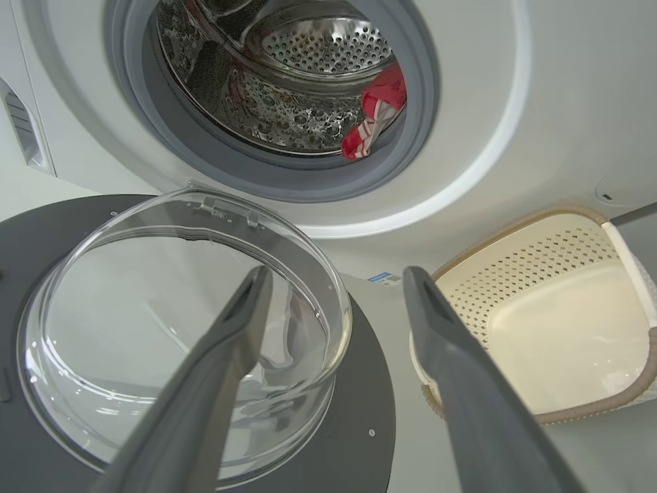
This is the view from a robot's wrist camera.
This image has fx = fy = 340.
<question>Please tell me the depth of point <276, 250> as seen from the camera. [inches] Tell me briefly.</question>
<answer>Roughly 13.3 inches from the viewpoint.</answer>
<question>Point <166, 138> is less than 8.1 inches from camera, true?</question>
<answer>No.</answer>
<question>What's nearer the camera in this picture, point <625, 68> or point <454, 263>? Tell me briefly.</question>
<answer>point <625, 68></answer>
